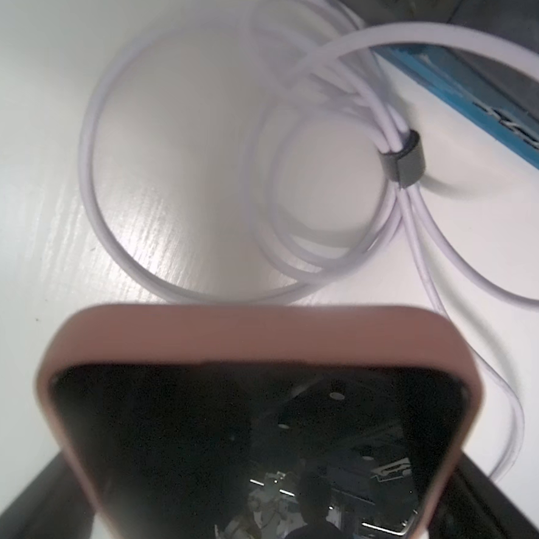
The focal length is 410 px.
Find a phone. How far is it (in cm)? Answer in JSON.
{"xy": [272, 482], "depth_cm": 8.3}
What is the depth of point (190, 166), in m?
0.152
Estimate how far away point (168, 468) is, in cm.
8.1
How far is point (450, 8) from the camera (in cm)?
10.0
